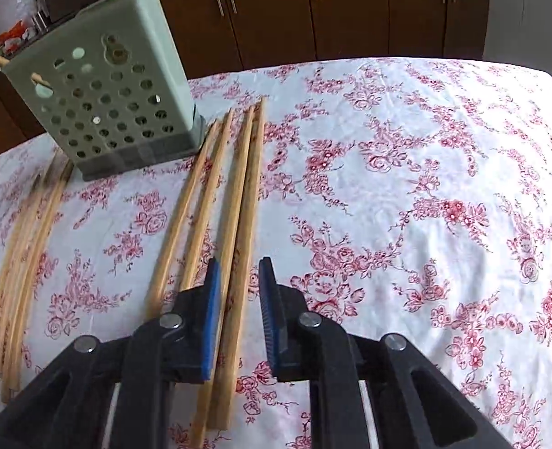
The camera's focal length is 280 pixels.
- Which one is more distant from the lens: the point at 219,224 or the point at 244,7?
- The point at 244,7
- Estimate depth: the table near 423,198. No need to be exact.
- About 17 cm
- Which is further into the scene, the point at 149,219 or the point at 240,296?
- The point at 149,219
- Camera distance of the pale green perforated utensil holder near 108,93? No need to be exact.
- About 16 cm
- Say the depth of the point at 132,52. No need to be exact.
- About 14 cm
